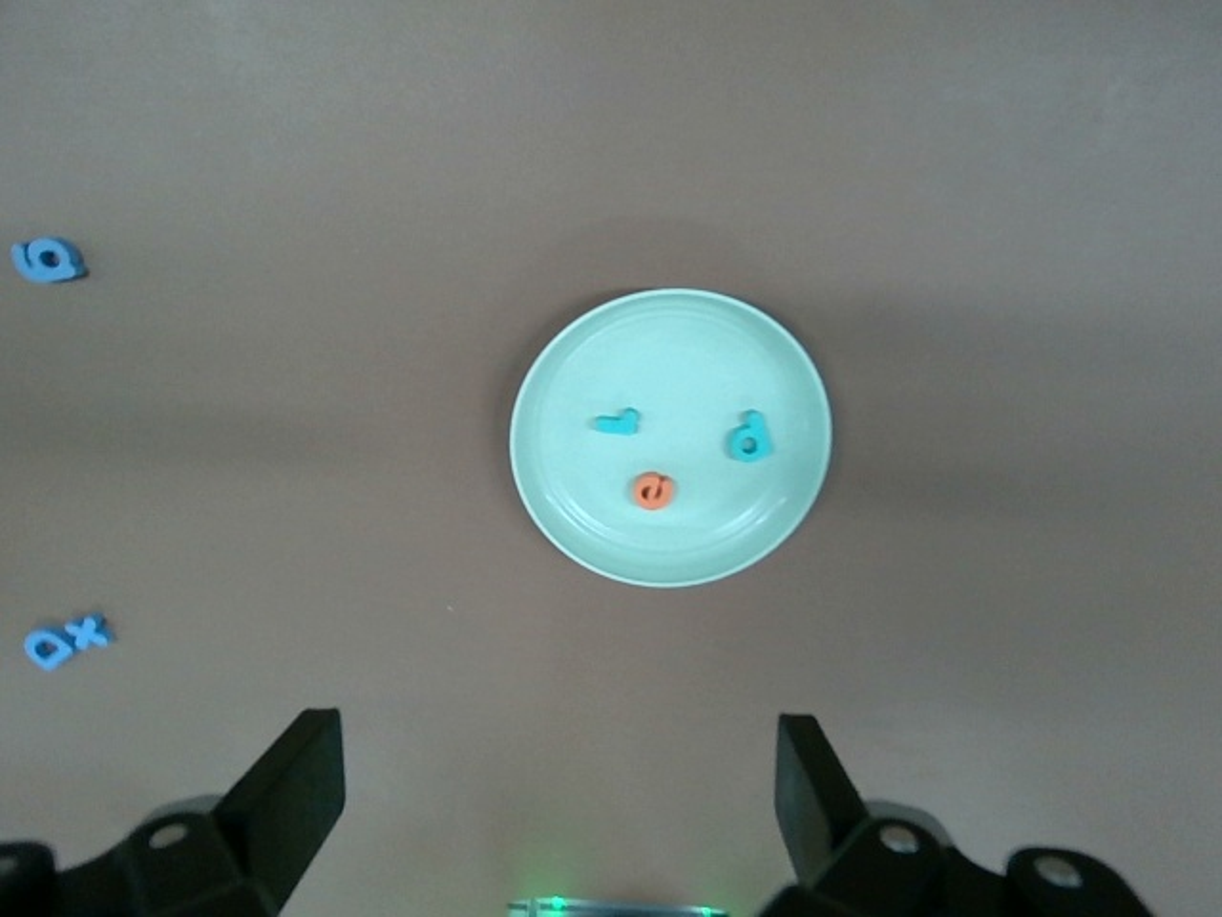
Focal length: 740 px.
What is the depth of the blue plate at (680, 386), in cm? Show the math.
Real span ~ 19.8 cm
Edges: (510, 437), (829, 437)
Span in the image = 829 - 510 = 319 px
Distance = focal length * real span / span in the image = 740 * 19.8 / 319 = 45.9 cm
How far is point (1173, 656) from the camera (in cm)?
55.2
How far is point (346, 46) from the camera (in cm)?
39.7
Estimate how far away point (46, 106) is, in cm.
40.8
